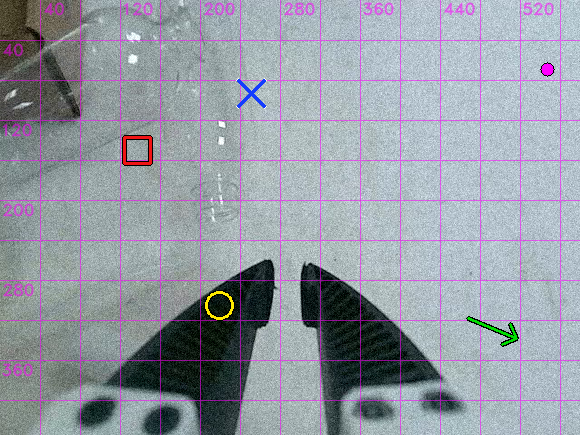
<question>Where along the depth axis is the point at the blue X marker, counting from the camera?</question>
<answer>About 22.7cm</answer>
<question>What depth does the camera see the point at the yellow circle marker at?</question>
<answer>About 11.1cm</answer>
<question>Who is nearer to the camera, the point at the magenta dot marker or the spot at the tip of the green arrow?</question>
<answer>The spot at the tip of the green arrow</answer>
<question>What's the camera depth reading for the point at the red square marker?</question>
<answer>About 20.3cm</answer>
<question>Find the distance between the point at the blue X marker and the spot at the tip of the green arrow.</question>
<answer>About 18.2cm</answer>
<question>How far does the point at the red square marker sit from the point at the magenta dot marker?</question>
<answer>About 26.1cm</answer>
